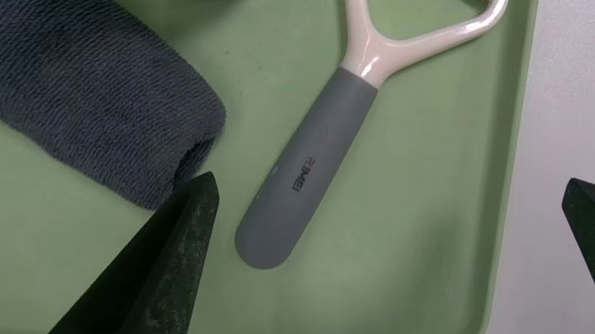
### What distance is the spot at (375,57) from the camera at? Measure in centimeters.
About 17.0 centimeters.

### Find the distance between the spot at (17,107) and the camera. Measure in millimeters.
About 163 millimeters.

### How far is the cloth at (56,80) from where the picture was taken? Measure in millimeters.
About 159 millimeters.

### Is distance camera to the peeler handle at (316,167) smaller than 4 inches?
Nope.

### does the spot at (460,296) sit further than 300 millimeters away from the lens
Nope.

